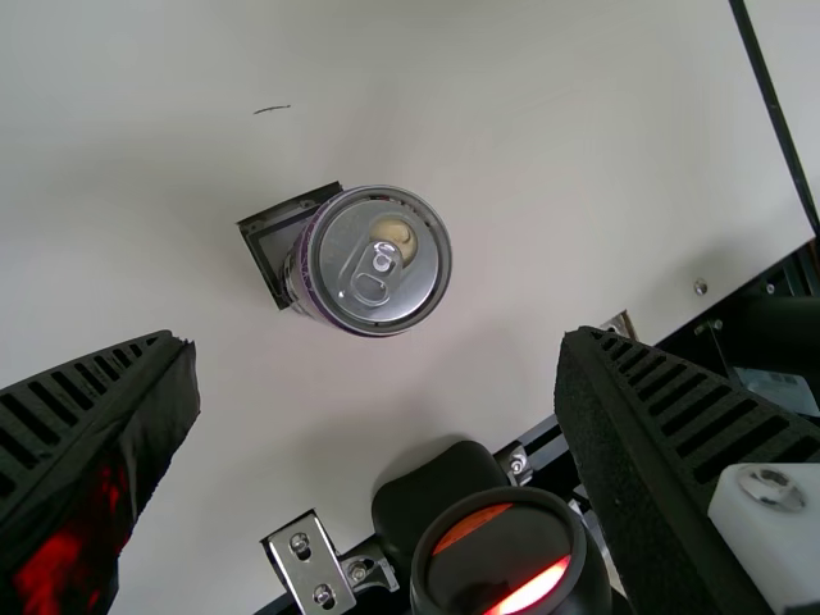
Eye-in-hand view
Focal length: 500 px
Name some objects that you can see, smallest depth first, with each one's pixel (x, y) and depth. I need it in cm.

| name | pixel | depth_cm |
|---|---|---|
| silver soda can | [372, 260] | 17.9 |
| black square bracket | [269, 235] | 31.4 |
| metal bracket | [303, 555] | 32.3 |
| metal bracket | [513, 459] | 37.1 |
| metal bracket | [620, 324] | 39.8 |

